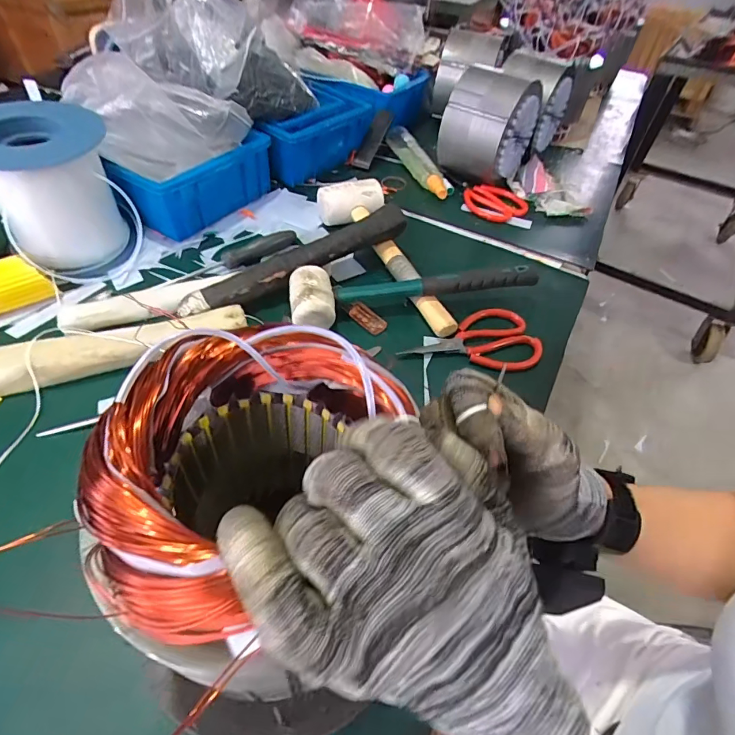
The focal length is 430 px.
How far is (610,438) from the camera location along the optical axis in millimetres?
1349

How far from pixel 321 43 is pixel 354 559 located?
3.378 feet

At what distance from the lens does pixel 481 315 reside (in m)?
0.506

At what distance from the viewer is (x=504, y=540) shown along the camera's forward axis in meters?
0.159

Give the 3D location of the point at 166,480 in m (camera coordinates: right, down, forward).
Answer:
(-0.094, 0.053, 0.201)

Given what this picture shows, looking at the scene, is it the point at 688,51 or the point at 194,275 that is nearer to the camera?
the point at 194,275

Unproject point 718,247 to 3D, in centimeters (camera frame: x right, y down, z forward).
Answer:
(165.5, -56.6, 202.9)

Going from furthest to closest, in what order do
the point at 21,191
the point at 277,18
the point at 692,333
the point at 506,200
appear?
the point at 692,333
the point at 277,18
the point at 506,200
the point at 21,191

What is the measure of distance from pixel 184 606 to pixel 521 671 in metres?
0.121

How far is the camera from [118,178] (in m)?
0.509

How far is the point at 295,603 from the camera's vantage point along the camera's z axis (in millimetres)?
126

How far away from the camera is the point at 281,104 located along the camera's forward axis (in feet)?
2.012

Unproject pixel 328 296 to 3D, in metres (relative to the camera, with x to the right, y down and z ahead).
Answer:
(-0.042, -0.076, 0.460)

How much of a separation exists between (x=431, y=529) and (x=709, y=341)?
1.698 metres

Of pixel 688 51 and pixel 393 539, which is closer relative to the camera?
pixel 393 539

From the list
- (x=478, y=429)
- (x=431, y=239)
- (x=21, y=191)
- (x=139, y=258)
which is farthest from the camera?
(x=431, y=239)

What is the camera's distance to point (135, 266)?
0.533m

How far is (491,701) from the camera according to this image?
0.152 metres

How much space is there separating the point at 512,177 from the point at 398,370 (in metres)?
0.476

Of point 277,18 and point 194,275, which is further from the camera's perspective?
point 277,18

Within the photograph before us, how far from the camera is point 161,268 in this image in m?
0.533

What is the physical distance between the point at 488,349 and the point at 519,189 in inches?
14.61

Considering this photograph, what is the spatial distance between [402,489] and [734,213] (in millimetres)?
2636
